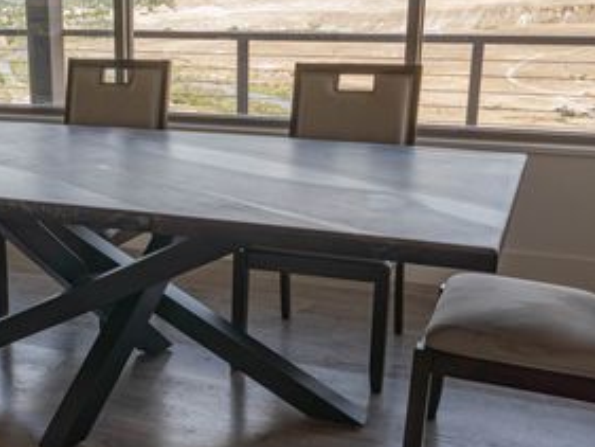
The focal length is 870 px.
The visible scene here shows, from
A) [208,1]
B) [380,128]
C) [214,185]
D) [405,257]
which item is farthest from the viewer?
[208,1]

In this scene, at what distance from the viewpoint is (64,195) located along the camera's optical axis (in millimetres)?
1980

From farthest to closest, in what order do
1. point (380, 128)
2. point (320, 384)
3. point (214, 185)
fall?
point (380, 128), point (320, 384), point (214, 185)

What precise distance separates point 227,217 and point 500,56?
2.20 m

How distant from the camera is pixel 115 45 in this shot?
402 centimetres

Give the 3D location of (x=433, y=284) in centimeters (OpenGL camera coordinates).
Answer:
(55, -26, -371)

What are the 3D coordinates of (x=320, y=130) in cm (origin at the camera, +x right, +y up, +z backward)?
(8, 32, -308)

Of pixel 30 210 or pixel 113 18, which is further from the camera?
pixel 113 18

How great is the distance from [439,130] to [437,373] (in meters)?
1.84

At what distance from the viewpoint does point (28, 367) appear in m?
2.69

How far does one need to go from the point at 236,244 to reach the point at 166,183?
0.83 feet

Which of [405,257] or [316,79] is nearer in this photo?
[405,257]

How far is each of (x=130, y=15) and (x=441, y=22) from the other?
1.38 m

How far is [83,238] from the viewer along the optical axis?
250cm

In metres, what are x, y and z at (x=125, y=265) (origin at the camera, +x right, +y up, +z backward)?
(-0.45, -0.11, -2.24)

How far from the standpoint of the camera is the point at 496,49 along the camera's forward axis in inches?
145

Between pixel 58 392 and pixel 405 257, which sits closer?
pixel 405 257

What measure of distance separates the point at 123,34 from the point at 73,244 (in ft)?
5.71

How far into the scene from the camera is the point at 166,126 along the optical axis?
321 cm

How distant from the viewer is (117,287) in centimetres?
224

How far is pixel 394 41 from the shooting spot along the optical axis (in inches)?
145

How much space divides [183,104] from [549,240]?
1.69m

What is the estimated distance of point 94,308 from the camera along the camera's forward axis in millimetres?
2328
